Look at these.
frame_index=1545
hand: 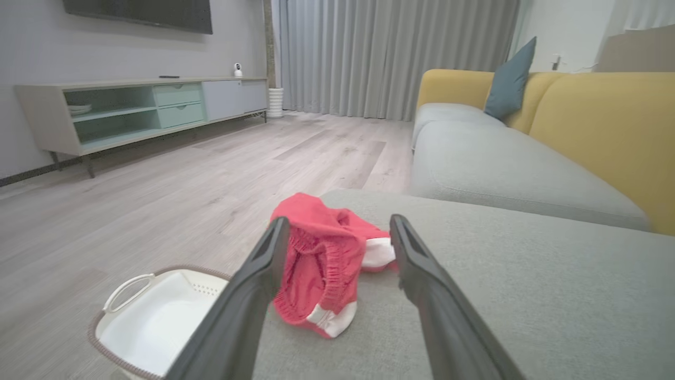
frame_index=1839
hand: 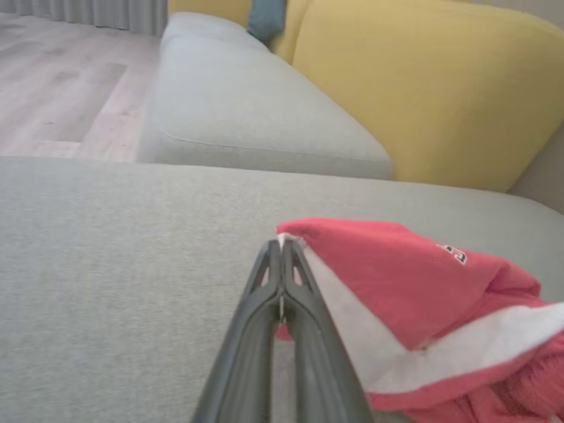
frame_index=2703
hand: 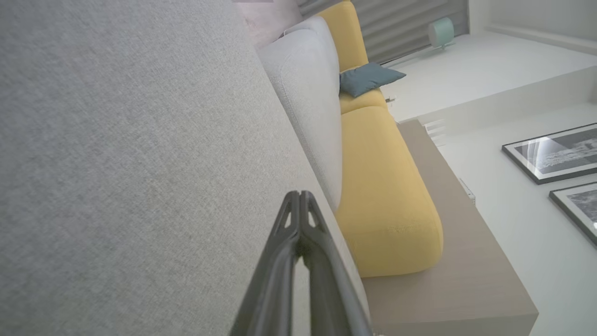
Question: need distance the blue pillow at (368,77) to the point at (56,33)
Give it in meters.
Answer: 1.99 metres

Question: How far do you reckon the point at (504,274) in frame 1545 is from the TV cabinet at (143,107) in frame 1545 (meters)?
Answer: 2.15 metres

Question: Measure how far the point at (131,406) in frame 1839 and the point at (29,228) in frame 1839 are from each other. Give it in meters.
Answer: 0.18 metres

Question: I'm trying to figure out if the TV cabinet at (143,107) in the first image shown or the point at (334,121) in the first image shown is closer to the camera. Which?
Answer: the TV cabinet at (143,107) in the first image shown

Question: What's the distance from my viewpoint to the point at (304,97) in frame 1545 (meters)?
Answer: 3.96 metres

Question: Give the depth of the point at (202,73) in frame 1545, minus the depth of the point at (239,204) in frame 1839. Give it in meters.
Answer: 2.14 metres

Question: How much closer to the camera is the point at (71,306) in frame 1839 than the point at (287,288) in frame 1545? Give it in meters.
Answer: 0.10 metres

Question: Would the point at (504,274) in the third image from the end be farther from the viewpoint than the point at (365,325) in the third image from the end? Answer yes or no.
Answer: yes

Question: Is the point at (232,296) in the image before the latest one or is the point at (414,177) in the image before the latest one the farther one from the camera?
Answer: the point at (414,177) in the image before the latest one

